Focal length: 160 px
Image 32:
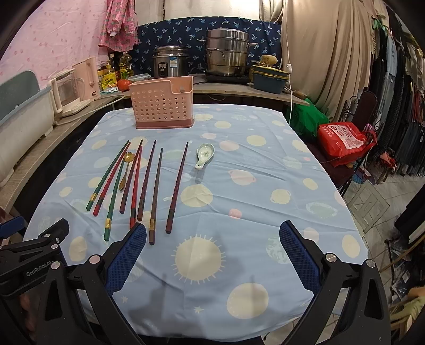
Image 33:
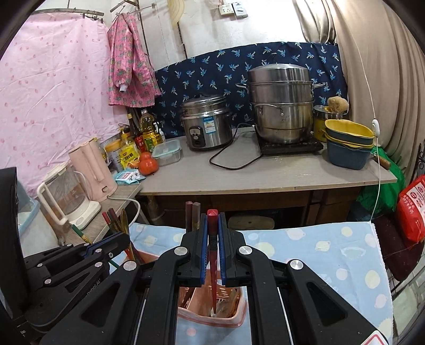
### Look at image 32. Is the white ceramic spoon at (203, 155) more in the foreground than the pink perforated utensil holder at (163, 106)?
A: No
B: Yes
B

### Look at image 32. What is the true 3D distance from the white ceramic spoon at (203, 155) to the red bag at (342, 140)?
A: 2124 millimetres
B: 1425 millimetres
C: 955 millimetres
C

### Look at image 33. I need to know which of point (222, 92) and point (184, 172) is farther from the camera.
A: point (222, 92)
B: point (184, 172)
A

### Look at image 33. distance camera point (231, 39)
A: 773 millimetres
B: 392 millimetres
A

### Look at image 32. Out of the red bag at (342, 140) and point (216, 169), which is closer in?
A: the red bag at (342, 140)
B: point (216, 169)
B

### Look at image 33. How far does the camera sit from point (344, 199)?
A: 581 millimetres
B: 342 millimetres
A

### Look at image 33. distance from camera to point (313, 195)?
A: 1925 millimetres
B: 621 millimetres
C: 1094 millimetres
B

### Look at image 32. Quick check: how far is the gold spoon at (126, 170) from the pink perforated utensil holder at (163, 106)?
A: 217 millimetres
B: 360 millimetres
A

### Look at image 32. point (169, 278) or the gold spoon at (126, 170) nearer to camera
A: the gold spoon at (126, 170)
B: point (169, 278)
B

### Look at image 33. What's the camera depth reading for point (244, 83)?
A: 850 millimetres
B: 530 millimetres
A

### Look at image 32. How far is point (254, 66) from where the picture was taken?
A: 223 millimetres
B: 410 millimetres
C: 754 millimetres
C

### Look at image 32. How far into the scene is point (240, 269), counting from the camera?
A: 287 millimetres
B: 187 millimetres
B

